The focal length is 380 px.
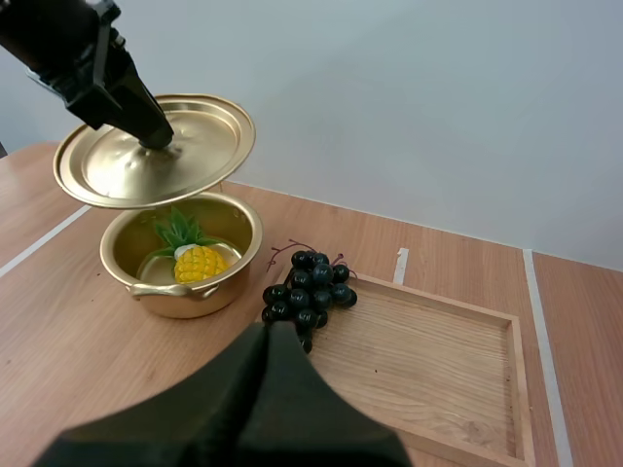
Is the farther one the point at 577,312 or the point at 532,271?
the point at 532,271

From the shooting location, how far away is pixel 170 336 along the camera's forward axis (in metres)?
0.391

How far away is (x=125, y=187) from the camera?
0.298 meters

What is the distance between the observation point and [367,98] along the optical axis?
18.04 inches

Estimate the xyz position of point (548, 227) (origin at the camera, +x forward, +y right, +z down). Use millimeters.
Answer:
(492, 308, -13)

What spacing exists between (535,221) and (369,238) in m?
0.219

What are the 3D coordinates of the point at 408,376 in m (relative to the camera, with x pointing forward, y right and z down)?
(0.360, 0.091, 0.133)

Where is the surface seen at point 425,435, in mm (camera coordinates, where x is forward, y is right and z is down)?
(305, 91, 162)

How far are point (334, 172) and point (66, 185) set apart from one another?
0.338 m

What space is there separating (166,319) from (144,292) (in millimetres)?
98

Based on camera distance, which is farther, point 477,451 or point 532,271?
point 532,271

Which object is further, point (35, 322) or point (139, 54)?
point (139, 54)

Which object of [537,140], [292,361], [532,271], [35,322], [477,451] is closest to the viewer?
[292,361]

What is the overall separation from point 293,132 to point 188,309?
0.276 meters

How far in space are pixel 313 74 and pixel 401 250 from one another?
0.827ft

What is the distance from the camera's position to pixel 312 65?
45.2cm

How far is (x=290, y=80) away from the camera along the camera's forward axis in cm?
47.2

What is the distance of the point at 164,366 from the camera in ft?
1.197

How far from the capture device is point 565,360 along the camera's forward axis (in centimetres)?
39.2

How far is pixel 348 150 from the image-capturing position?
0.512m

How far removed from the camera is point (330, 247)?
1.659 feet

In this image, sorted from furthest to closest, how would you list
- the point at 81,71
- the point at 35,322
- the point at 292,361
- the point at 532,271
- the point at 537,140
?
1. the point at 532,271
2. the point at 537,140
3. the point at 35,322
4. the point at 81,71
5. the point at 292,361

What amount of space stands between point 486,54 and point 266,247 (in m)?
0.335
